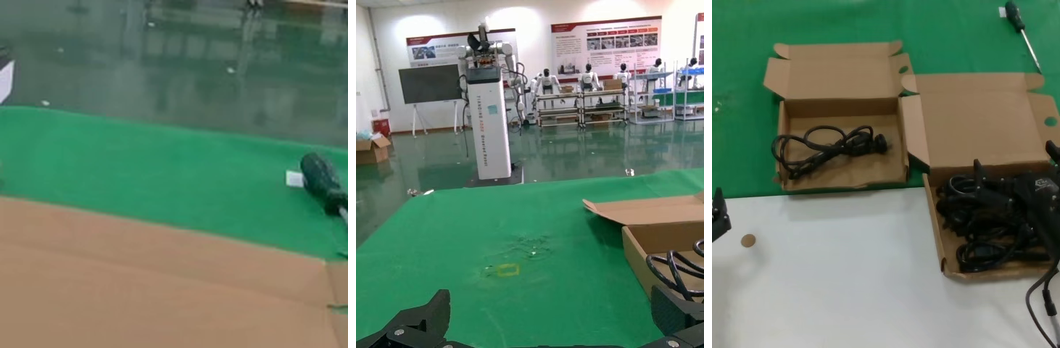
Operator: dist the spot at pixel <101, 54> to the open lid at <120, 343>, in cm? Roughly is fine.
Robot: 385
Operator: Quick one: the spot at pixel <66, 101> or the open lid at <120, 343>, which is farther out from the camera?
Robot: spot at pixel <66, 101>
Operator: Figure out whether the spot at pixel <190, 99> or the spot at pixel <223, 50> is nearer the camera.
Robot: spot at pixel <190, 99>
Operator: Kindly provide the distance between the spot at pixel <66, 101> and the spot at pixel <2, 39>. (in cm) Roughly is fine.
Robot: 111
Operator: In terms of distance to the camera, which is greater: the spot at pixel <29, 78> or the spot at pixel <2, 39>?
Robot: spot at pixel <2, 39>
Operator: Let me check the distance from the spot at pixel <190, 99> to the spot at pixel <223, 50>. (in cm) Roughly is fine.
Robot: 109
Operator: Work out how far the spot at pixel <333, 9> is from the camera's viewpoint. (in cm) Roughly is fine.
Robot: 614
